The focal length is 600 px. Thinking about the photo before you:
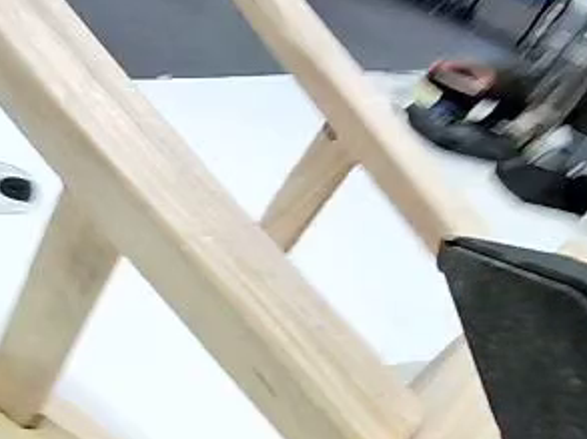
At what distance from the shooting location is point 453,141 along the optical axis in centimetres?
87.7

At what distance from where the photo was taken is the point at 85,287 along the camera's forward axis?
18.5cm

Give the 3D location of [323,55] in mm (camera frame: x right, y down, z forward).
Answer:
(12, -69, 260)

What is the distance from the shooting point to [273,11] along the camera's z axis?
0.254 m

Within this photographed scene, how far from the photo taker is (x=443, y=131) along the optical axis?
882mm

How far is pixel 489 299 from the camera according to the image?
89mm

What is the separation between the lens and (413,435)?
0.145 meters

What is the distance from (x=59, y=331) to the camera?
20.0 cm

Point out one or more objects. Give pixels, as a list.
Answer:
- crossbar [307, 169]

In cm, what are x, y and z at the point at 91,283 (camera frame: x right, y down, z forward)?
(-6.4, 2.0, 18.3)

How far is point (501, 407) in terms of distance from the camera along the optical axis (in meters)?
0.086
